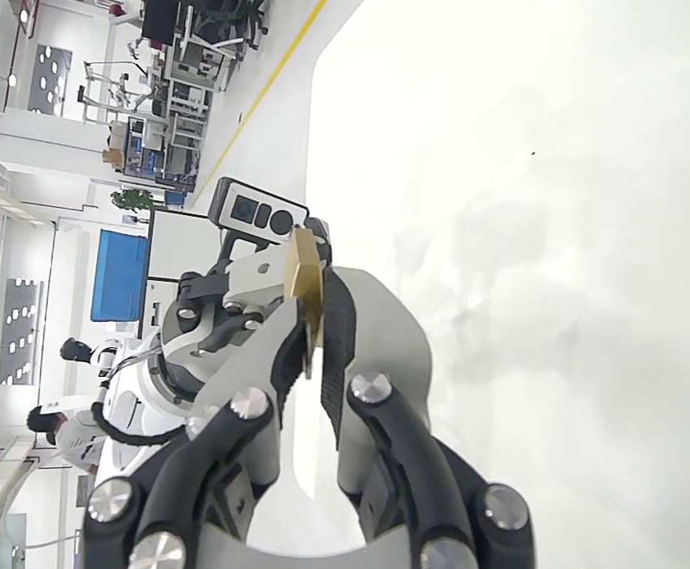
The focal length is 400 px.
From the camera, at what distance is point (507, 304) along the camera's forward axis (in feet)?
0.853

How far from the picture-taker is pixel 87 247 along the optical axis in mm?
5625

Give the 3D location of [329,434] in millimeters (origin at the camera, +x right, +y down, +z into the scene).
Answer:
(-16, 172, 450)

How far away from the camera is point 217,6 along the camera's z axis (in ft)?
12.109

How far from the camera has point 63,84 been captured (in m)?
5.328

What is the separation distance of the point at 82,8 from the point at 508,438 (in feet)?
25.807

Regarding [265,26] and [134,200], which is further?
[134,200]

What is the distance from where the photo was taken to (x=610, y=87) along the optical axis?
21.3 cm

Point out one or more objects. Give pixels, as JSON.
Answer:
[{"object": "key", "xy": [307, 362]}]

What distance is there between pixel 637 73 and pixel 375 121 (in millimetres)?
241

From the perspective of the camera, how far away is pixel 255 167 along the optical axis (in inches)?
142.99

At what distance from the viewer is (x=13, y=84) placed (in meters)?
4.949

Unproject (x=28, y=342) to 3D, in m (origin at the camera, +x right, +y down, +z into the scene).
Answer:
(-4.833, 0.876, 5.242)

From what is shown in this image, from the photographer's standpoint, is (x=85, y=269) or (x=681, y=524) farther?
(x=85, y=269)

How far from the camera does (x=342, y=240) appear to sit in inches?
17.74

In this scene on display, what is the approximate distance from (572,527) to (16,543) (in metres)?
7.058

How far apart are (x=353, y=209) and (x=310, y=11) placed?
291.8cm

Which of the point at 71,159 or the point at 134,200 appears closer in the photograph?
the point at 71,159
